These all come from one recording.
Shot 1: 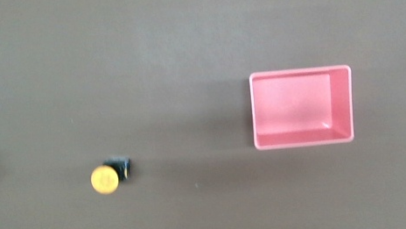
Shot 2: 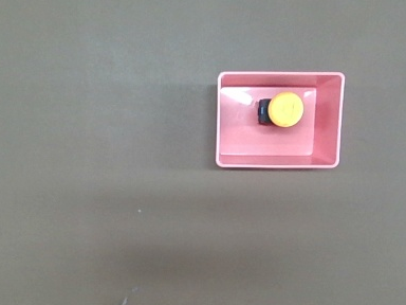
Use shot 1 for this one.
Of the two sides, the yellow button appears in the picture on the left.
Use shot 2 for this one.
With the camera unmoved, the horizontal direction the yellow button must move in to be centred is left.
